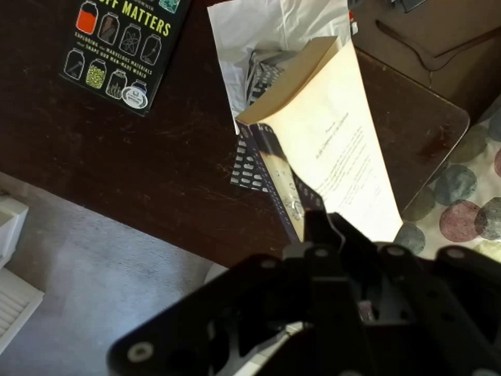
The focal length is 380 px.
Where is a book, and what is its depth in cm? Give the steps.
Pixel: (126, 30)
Edge pixels: (74, 23), (168, 58)
Size in the image = sqrt((168 - 74)^2 + (58 - 23)^2) = 100 px
True size ≈ 14.8 cm
Distance from the camera = focal length * true size / size in the image = 380 * 14.8 / 100 = 56.2 cm
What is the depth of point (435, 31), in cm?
133.4
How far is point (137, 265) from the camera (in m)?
1.913
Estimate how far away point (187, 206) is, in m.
0.732
